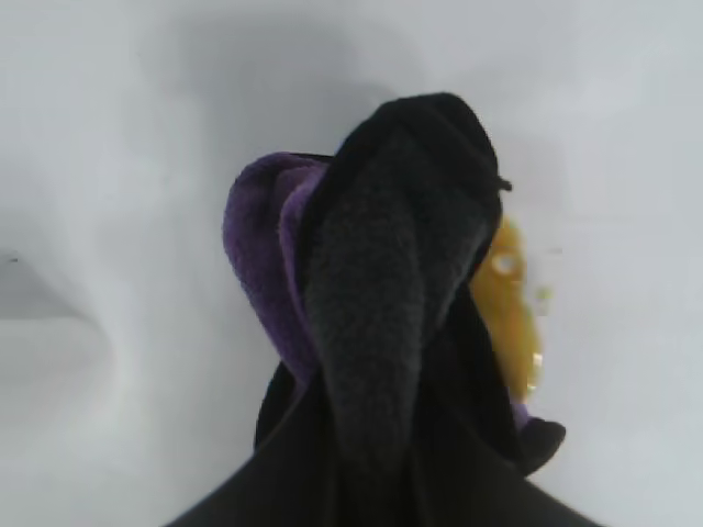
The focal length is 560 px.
- what depth is the spot at pixel [243, 54] at
Report lengths in meters.
- 0.248 m
- Less than 0.1 m from the camera: is that where the spot at pixel [521, 163] is? Return a boolean.
- False
- Of the spot at pixel [499, 119] and the spot at pixel [13, 148], which has the smaller depth?
- The spot at pixel [499, 119]
